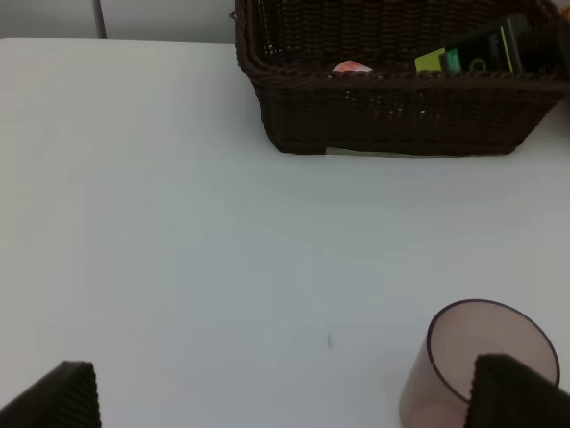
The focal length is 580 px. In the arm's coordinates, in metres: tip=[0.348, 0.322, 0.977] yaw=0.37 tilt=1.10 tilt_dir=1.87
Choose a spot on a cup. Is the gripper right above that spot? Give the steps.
Cup: at (468, 329)
Going straight down, the gripper lands: below the picture
Offset right in the picture ≈ 0.137 m
Offset up in the picture ≈ 0.119 m
Picture right, in the arm's axes = (cos(yaw), sin(yaw)) = (cos(0.37), sin(0.37)) = (0.932, 0.362)
Picture up, in the arm's axes = (-sin(yaw), cos(yaw)) = (-0.362, 0.932)
Move = offset right × picture right + offset up × picture up = 0.137 × (0.932, 0.362) + 0.119 × (-0.362, 0.932) = (0.085, 0.161) m
New position = tip + move = (0.348, 0.322) + (0.085, 0.161) = (0.433, 0.483) m
Length of the move = √(0.085² + 0.161²) = 0.182 m
Lined up (within 0.02 m)? 0.182 ≥ 0.02, so no
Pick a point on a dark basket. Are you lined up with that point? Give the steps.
Dark basket: at (398, 110)
Going straight down, the gripper lands: below the picture
Offset right in the picture ≈ 0.136 m
Offset up in the picture ≈ 0.341 m
Picture right, in the arm's axes = (cos(yaw), sin(yaw)) = (cos(0.37), sin(0.37)) = (0.932, 0.362)
Picture up, in the arm's axes = (-sin(yaw), cos(yaw)) = (-0.362, 0.932)
Move = offset right × picture right + offset up × picture up = 0.136 × (0.932, 0.362) + 0.341 × (-0.362, 0.932) = (0.003, 0.367) m
New position = tip + move = (0.348, 0.322) + (0.003, 0.367) = (0.351, 0.689) m
Length of the move = √(0.003² + 0.367²) = 0.367 m
Lined up (within 0.02 m)? 0.367 ≥ 0.02, so no
